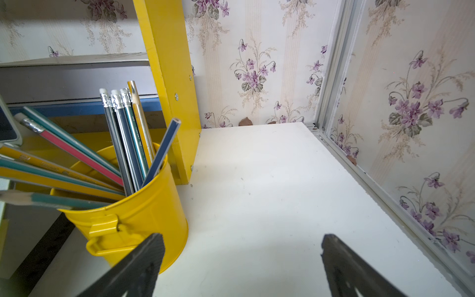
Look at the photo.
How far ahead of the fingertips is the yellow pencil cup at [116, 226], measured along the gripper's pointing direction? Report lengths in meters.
It's 0.028 m.
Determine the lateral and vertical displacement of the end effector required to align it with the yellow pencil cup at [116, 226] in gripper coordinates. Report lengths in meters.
The alignment correction needed for the yellow pencil cup at [116, 226] in gripper coordinates is 0.098 m left and 0.023 m down.
